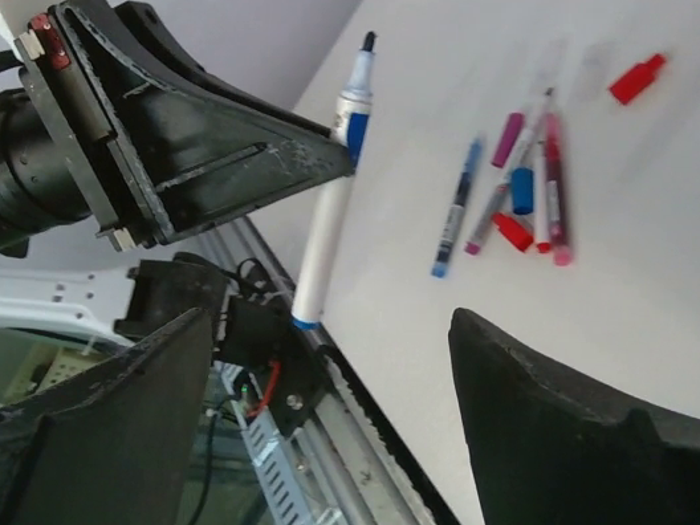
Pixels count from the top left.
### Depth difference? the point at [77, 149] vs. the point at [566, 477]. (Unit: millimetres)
around 121 mm

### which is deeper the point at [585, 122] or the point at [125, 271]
the point at [125, 271]

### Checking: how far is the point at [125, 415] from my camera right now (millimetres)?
around 85 mm

